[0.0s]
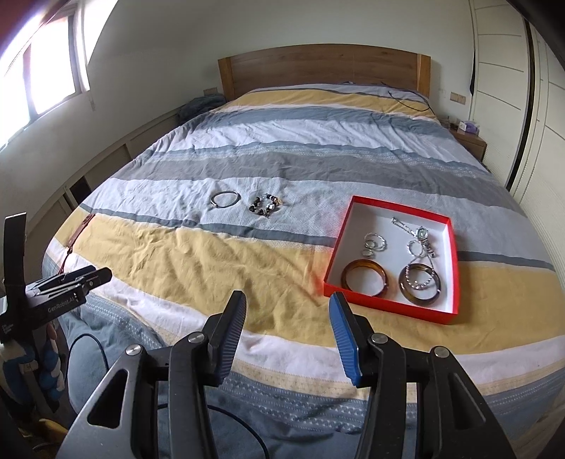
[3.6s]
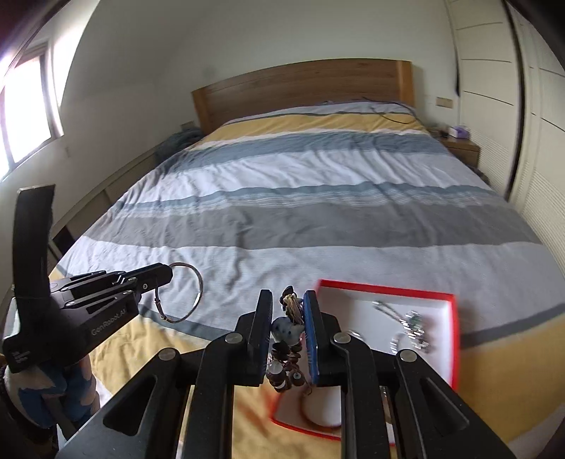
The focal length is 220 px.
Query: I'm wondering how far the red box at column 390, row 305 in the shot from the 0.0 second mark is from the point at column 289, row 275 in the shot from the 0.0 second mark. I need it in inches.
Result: roughly 6.2 inches
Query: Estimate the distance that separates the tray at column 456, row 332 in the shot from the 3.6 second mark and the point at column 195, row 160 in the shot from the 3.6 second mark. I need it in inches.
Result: roughly 52.8 inches
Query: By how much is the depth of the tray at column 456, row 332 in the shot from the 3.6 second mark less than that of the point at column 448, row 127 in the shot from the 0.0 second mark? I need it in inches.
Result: 40.2 inches
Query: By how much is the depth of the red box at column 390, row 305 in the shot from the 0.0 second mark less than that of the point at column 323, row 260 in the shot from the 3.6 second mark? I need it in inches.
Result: 4.7 inches
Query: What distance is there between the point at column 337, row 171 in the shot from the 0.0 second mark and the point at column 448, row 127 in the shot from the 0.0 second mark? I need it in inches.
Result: roughly 60.8 inches
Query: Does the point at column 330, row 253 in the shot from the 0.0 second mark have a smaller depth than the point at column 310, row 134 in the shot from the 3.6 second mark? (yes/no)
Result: yes
